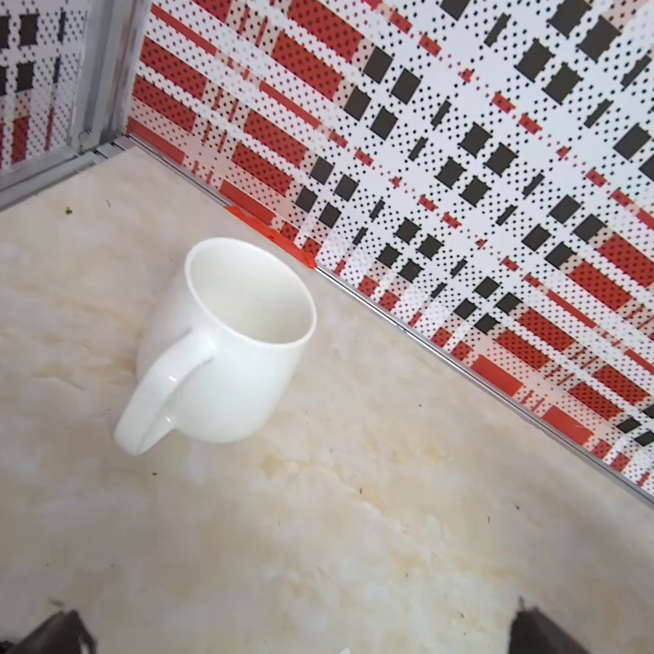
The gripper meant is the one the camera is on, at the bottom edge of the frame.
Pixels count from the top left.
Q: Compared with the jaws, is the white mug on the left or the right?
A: left
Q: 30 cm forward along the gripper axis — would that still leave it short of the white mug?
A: No
